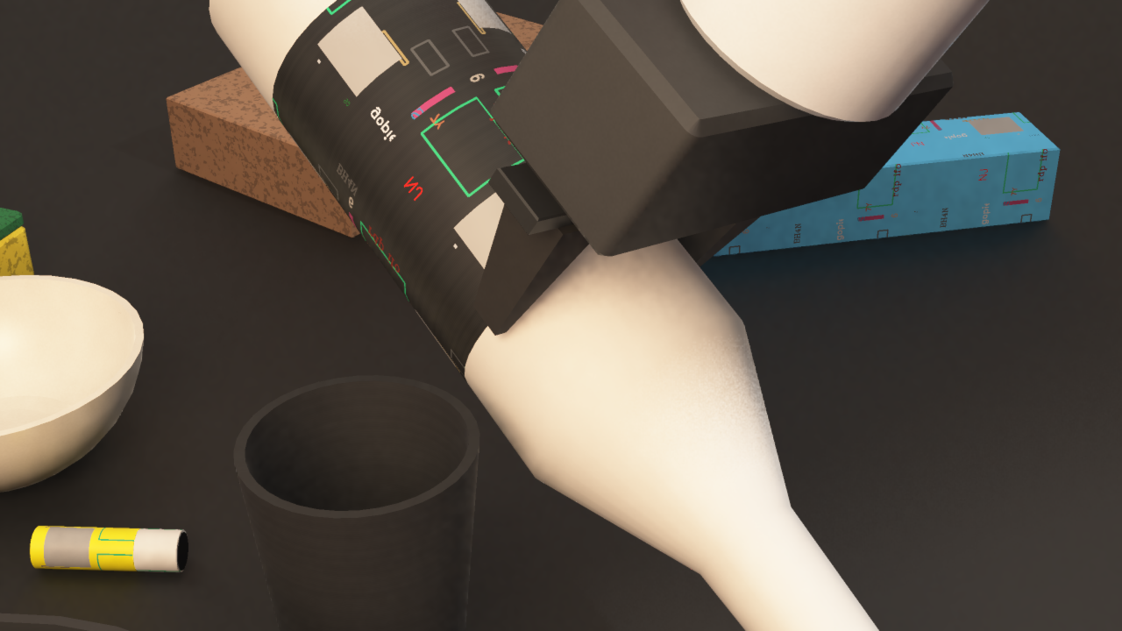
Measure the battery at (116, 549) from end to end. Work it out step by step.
Actual size ~ 5.2 cm
Endpoints: (30, 547), (187, 551)
Size in pixels = sqrt((187 - 30)**2 + (551 - 547)**2) = 157 px
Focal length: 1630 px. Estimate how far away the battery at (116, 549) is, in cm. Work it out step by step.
Depth = focal length * actual size / size in pixels = 1630 * 5.2 / 157 = 54.0 cm
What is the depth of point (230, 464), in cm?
60.3
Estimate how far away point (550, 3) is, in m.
1.015
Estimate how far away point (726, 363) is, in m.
0.455
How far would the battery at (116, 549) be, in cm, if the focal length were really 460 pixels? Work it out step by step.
Depth = focal length * actual size / size in pixels = 460 * 5.2 / 157 = 15.2 cm
